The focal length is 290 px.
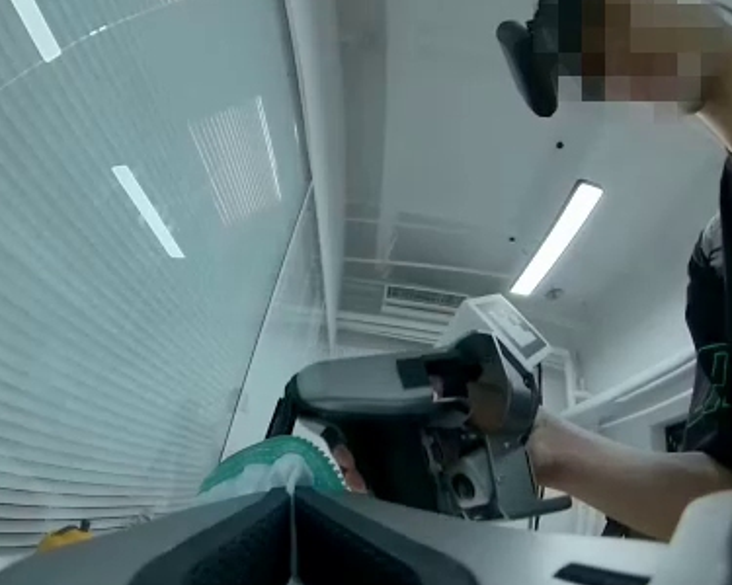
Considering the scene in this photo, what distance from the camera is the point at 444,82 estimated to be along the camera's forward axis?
1.929 metres

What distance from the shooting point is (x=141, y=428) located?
0.410 meters

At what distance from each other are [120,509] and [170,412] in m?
0.231

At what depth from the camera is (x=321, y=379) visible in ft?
0.508

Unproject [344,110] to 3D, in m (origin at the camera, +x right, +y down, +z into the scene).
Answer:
(-0.107, -1.423, 2.189)

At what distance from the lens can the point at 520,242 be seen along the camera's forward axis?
302.0 centimetres

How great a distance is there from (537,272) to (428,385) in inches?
107.80

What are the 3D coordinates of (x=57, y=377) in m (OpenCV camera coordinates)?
(-0.399, 0.101, 0.242)

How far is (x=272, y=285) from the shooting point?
110.2cm

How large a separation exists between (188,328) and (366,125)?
226.7cm

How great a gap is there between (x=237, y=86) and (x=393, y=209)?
2.304 meters

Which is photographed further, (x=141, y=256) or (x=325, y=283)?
(x=325, y=283)

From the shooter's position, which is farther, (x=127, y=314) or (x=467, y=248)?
(x=467, y=248)

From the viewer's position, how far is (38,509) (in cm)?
16.9

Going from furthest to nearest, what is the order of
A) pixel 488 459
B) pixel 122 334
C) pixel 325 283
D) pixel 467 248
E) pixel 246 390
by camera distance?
pixel 467 248 → pixel 325 283 → pixel 246 390 → pixel 122 334 → pixel 488 459

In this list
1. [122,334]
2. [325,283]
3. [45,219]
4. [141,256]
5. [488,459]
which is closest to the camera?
[488,459]

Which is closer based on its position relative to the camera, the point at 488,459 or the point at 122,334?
the point at 488,459

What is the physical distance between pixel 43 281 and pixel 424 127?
2.493m

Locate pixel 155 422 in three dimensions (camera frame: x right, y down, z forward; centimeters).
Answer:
(-41.3, 25.7, 45.1)

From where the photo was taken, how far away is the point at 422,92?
1999mm

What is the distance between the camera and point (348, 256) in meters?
3.460

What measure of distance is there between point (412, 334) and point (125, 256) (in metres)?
3.147

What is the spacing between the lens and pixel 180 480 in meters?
0.533
